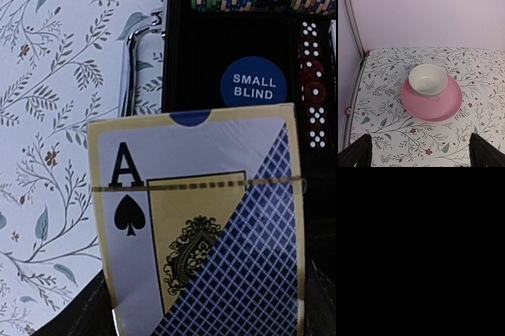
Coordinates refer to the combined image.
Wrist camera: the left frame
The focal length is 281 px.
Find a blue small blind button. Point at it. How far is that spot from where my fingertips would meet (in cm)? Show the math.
Where the fingertips would meet: at (210, 280), depth ~ 9.3 cm
Blue small blind button: at (258, 86), depth ~ 19.4 cm
Forward = object depth - fingertip depth = 19.4 - 9.3 = 10.1 cm
Right of the fingertips ~ 3.6 cm
Down from the fingertips ~ -8.7 cm
Distance = sqrt(forward**2 + right**2 + down**2) = sqrt(10.1**2 + 3.6**2 + (-8.7)**2) = 13.8 cm
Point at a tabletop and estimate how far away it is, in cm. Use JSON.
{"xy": [32, 104], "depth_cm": 21.8}
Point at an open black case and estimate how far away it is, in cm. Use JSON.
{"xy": [196, 52], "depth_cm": 19.3}
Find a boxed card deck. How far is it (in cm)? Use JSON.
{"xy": [203, 221], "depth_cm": 7.8}
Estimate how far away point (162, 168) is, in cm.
7.9
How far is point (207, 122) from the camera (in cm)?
8.0
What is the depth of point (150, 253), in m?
0.077
